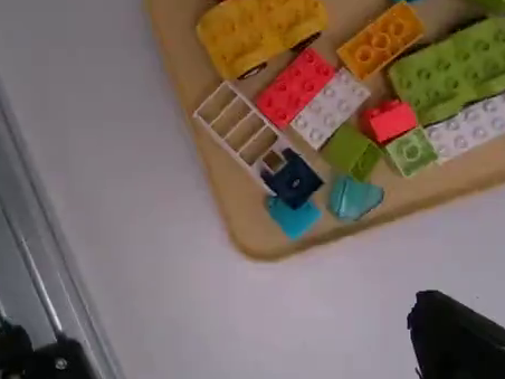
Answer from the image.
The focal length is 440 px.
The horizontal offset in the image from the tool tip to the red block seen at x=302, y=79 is 0.080 meters to the right.
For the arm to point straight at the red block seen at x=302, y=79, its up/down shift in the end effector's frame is 0.025 meters down.
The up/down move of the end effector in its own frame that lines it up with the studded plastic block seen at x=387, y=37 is 0.010 meters up.
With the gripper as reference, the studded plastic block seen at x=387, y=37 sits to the right.
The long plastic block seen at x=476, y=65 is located 0.335 meters from the end effector's fingertips.
